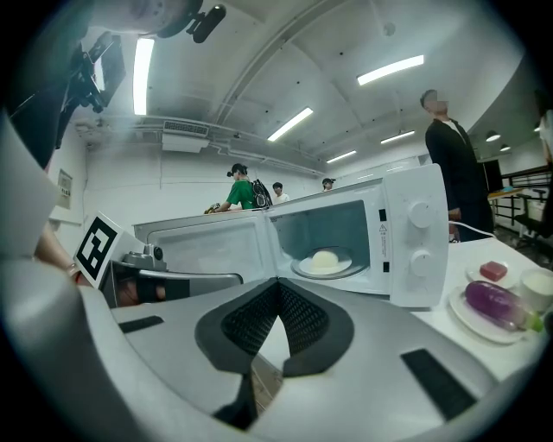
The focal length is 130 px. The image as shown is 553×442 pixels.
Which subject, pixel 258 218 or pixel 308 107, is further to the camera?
pixel 308 107

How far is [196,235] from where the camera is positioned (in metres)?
0.283

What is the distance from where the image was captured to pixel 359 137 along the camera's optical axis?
426.7 centimetres

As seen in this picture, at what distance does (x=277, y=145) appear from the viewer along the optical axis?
14.074 feet

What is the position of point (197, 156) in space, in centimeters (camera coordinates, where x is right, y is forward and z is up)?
(-203.1, 282.6, 148.3)

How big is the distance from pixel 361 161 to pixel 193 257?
20.086 feet

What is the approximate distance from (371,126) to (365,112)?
33.98 inches

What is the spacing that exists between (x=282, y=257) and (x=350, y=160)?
6013mm

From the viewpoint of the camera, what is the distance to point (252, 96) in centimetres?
218.3

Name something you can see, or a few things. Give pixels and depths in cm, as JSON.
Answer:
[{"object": "bun", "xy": [326, 259], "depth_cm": 33.7}]

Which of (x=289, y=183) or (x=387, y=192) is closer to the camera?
(x=387, y=192)

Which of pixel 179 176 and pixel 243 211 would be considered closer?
pixel 243 211

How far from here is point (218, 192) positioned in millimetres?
3035

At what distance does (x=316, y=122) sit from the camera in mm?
3419

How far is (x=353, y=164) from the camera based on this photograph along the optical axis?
15.981 ft

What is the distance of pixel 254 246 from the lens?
38.7 centimetres

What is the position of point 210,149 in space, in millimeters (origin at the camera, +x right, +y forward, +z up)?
(-1814, 3062, 1765)

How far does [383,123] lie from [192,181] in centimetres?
617.2
